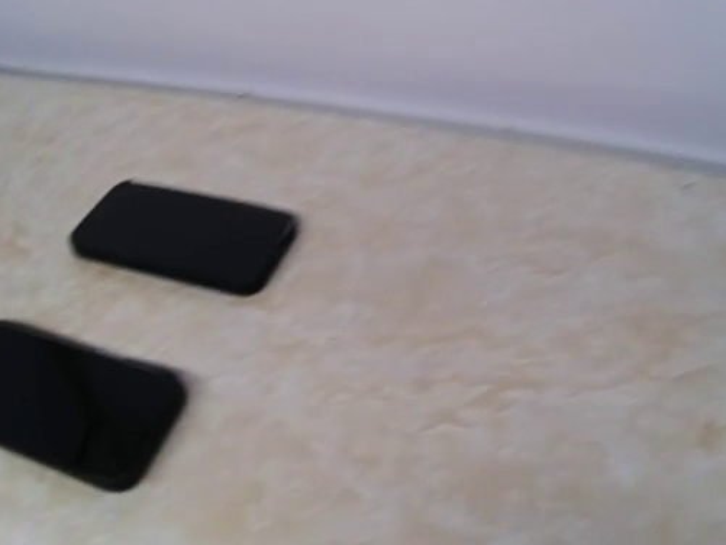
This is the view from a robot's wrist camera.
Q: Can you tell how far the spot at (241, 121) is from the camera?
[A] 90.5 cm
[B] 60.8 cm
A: B
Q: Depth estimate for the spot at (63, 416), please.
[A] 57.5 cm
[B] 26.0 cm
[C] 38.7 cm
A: C
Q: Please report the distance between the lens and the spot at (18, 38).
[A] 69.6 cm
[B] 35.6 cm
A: A
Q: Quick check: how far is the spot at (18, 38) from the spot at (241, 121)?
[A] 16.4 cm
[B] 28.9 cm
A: B
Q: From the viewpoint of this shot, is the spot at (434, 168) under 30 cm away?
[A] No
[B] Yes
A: A
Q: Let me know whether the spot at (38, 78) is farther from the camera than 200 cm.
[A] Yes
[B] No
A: B
